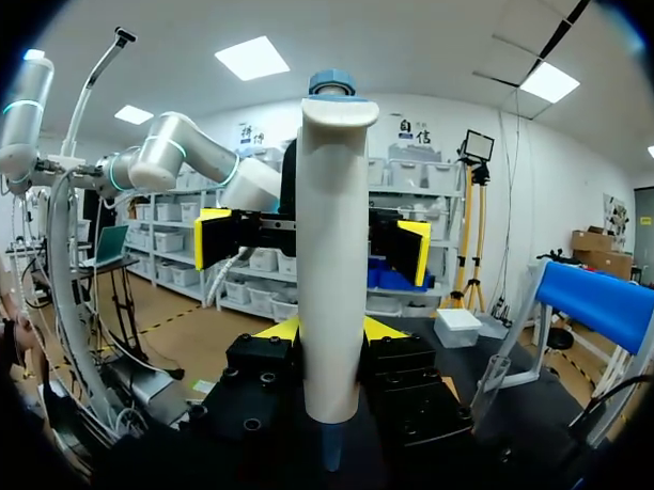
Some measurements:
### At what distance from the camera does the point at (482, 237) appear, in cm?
168.6

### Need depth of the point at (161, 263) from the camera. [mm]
2635

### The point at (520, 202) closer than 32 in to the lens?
nope

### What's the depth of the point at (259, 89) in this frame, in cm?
217.7

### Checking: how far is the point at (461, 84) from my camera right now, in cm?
161.9

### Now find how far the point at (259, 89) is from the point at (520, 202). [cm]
343.3

